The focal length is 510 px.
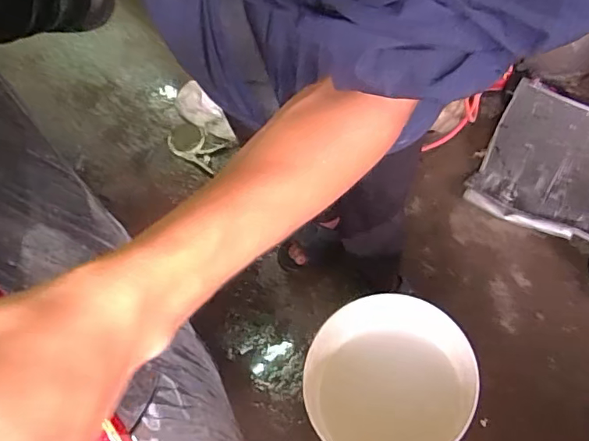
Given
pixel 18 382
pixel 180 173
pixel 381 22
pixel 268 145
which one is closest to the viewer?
pixel 18 382

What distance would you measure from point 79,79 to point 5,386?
1768 millimetres

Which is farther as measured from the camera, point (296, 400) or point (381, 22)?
point (296, 400)

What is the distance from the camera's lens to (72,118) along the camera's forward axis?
5.610ft

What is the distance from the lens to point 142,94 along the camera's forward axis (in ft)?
5.717

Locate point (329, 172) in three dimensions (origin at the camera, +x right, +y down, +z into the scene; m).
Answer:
(0.023, -0.030, 0.321)

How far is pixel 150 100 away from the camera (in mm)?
1719

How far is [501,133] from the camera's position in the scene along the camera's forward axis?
4.526 feet

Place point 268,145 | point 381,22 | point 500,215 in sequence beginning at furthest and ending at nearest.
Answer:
point 500,215
point 268,145
point 381,22

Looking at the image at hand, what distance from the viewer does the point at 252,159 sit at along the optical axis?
0.308m

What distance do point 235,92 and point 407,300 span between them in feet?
1.838

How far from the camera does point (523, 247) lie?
4.089 ft

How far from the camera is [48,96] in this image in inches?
68.23

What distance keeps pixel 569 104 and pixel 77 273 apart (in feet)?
4.658

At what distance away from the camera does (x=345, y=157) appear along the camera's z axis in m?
0.325

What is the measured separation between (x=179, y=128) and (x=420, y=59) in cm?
143.9

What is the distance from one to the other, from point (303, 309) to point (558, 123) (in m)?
0.848

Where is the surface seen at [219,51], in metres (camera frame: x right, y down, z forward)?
(-0.078, -0.180, 0.563)

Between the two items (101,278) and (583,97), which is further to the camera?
(583,97)

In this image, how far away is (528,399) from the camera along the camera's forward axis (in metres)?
1.150

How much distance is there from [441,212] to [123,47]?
1212 millimetres

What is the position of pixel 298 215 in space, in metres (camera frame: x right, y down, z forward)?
(0.003, -0.003, 0.316)

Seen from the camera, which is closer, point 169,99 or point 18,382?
point 18,382
